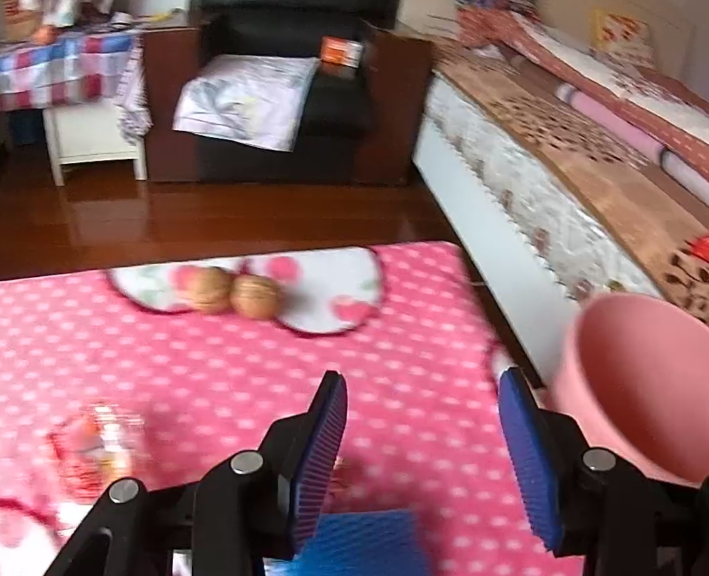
Q: What's the camera's distance to the surface at <692, 206>?
a: 59 centimeters
b: 27 centimeters
A: a: 59 centimeters
Q: Work out which of the surface at <651, 397> and the surface at <635, 250> is closer to the camera.
a: the surface at <635, 250>
b: the surface at <651, 397>
A: b: the surface at <651, 397>
Q: Which of the surface at <411, 10> or the surface at <537, 248> is the shorter distance from the camera?
a: the surface at <537, 248>
b: the surface at <411, 10>
A: a: the surface at <537, 248>
Q: Give me the depth of the surface at <595, 513>.
a: 4 centimeters
b: 6 centimeters
c: 2 centimeters
A: b: 6 centimeters
Q: How far is the surface at <635, 250> to the surface at <692, 206>?
a: 22 centimeters
b: 49 centimeters
c: 33 centimeters
A: a: 22 centimeters
Q: From this vantage point, how far off is the surface at <290, 21>?
a: 142 centimeters
b: 289 centimeters
c: 203 centimeters
A: a: 142 centimeters
